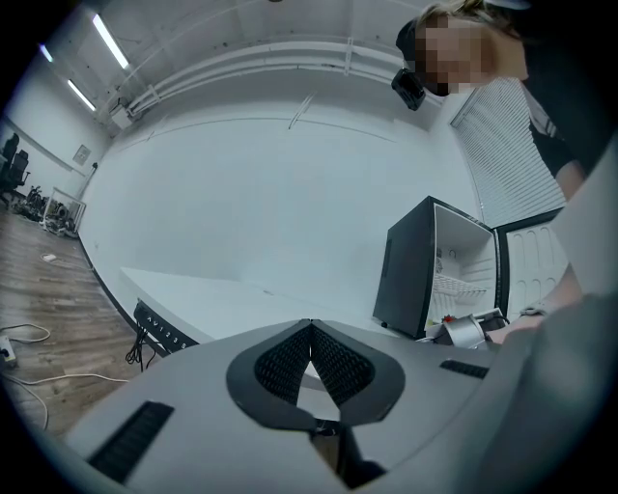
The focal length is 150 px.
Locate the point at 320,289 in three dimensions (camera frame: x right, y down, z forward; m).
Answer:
(0.057, 0.216, 0.728)

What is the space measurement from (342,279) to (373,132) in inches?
49.67

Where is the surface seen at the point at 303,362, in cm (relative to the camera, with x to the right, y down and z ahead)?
(-0.4, 8.6, 9.2)

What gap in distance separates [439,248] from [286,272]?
788mm

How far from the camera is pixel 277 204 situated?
853 millimetres

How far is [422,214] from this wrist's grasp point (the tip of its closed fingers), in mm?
539

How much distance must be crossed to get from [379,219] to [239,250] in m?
0.837

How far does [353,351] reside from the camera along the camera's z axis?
6.3cm

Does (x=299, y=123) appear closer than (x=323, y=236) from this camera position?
No

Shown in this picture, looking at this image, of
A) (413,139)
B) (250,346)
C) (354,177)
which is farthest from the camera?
(413,139)

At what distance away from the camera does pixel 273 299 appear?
56.3 cm

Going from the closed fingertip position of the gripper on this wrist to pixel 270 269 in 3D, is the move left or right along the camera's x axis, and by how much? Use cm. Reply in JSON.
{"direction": "left", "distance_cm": 21.1}

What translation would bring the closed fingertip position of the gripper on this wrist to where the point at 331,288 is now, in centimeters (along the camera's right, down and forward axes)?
(10.9, 15.4, 61.8)

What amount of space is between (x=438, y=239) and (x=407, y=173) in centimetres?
64.2

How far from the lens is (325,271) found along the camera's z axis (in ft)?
2.458

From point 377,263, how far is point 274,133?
127.5 centimetres

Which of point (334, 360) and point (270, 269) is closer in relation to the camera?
point (334, 360)

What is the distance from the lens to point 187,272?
0.767m

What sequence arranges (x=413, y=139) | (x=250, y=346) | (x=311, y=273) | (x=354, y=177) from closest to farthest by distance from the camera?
1. (x=250, y=346)
2. (x=311, y=273)
3. (x=354, y=177)
4. (x=413, y=139)

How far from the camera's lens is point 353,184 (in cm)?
87.4

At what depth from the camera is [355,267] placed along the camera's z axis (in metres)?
0.746

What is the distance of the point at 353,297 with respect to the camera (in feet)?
2.329

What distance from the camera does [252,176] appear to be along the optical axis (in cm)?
91.7

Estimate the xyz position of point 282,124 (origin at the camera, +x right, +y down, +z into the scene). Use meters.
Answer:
(-0.235, -1.097, 1.061)

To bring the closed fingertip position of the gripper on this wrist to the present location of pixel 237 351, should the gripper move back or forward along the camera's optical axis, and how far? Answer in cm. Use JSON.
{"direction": "back", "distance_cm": 5.1}

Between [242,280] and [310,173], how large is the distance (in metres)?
0.785

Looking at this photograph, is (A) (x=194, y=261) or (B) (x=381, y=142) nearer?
(A) (x=194, y=261)
